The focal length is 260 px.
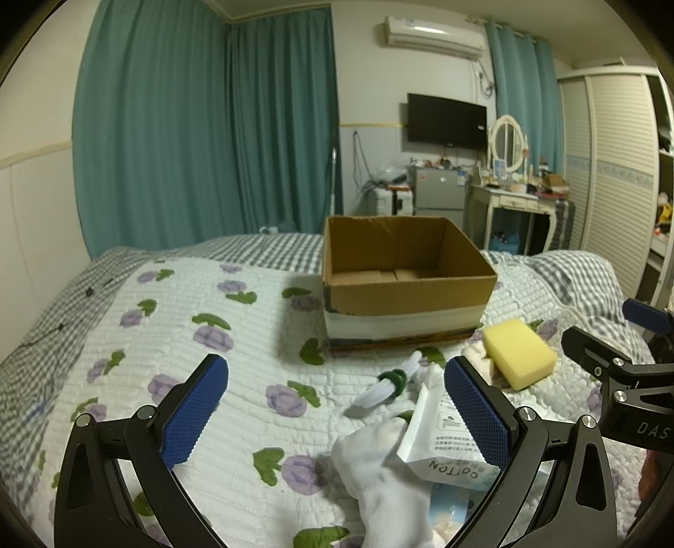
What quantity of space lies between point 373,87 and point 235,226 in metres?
1.60

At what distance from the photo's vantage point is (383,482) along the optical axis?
145 mm

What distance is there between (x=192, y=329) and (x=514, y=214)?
2485 mm

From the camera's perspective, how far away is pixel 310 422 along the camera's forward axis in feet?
0.77

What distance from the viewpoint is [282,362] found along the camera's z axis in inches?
11.87

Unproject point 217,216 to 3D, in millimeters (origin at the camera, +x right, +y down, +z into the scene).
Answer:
(-823, -484, 1664)

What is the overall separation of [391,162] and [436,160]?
38.4cm

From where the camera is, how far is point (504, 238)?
180.9cm

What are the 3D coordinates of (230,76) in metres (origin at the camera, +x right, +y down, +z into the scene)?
(-0.862, -1.725, 1.511)

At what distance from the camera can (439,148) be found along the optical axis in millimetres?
1782

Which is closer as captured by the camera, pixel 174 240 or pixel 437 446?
pixel 437 446

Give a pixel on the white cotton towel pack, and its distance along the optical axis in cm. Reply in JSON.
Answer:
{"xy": [438, 439], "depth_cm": 15.5}

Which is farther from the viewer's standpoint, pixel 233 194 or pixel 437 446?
pixel 233 194

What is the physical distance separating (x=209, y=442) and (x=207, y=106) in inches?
77.89

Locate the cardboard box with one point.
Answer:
(404, 278)

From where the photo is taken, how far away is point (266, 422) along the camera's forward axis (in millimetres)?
220

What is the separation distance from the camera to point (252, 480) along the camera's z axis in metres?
0.15

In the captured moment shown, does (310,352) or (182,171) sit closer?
(310,352)

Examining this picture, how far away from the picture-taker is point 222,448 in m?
0.17
